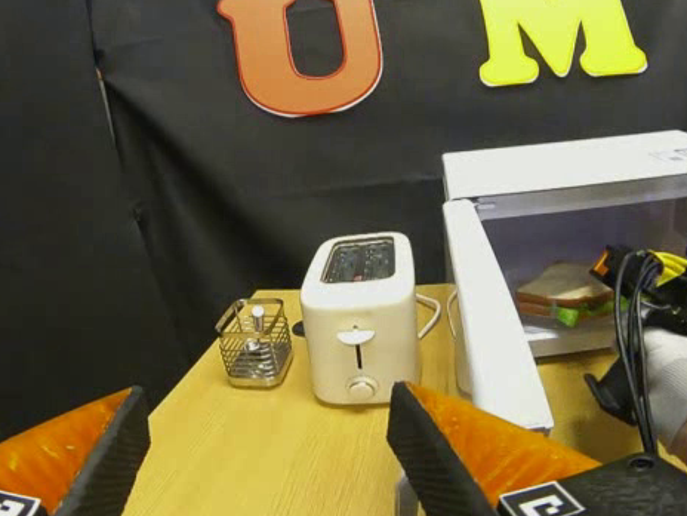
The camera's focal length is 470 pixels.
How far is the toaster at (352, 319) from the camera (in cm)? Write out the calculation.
Actual span ≈ 11.6 cm
Edges: (302, 324), (416, 315)
Apparent span = √((416 − 302)² + (324 − 315)²) = 114 px
Distance = focal length × actual span / apparent span = 470 × 11.6 / 114 = 47.8 cm
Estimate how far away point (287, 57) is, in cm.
80.6
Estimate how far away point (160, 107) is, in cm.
84.4
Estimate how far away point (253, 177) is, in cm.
85.1
